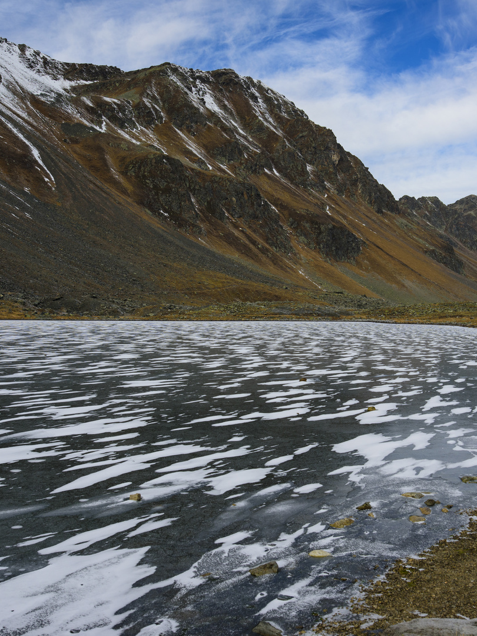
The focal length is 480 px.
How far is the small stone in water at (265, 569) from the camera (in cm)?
472.3
